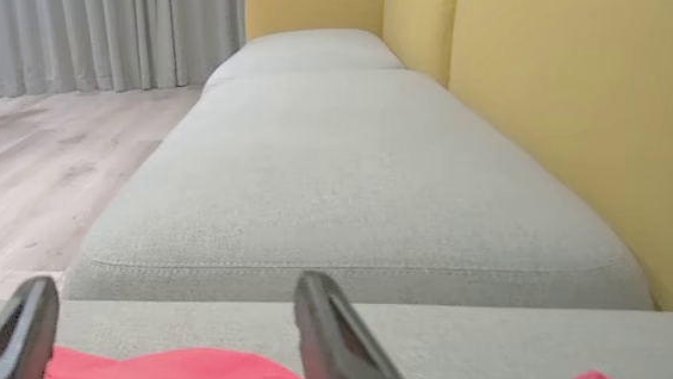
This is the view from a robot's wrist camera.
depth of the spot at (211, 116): 1.06 m
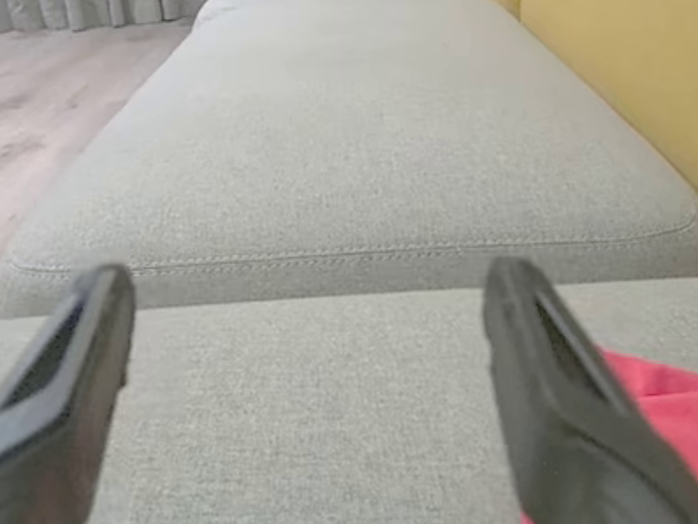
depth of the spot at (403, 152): 0.70 m
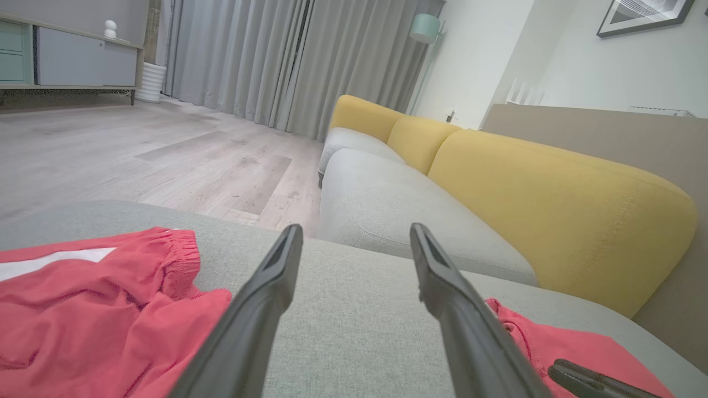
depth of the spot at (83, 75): 1.69 m
